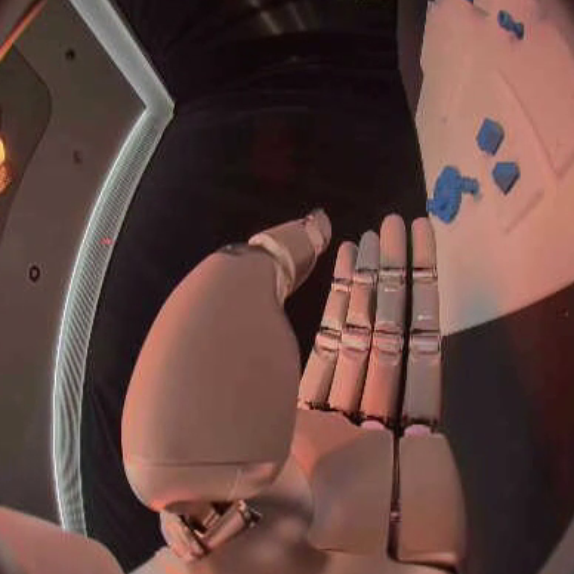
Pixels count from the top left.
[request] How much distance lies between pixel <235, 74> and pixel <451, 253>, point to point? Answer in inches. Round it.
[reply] 67 inches or so.
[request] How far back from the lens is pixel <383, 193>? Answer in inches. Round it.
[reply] Its depth is about 29 inches.
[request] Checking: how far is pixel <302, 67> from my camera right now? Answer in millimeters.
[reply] The depth is 1060 millimeters.
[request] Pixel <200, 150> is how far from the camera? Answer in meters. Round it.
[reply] About 1.11 meters.
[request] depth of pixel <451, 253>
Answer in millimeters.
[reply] Around 213 millimeters.
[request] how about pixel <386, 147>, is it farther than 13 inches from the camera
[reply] Yes
